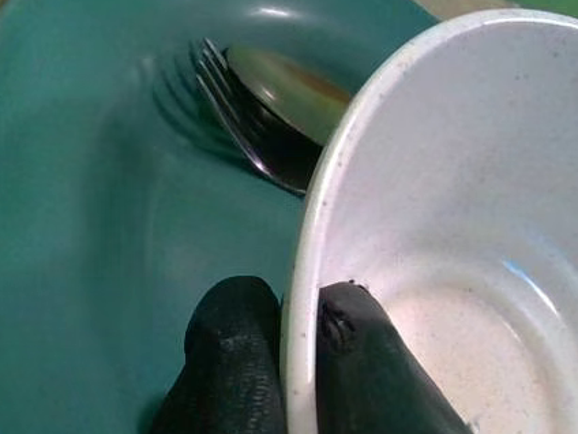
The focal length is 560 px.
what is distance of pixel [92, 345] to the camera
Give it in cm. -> 9.9 cm
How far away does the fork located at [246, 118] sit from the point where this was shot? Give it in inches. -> 6.4 in
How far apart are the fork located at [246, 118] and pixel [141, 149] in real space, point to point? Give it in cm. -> 3.5 cm
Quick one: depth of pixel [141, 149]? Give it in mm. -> 140 mm
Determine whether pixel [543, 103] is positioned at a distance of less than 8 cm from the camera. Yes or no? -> no
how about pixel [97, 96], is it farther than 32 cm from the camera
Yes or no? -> no
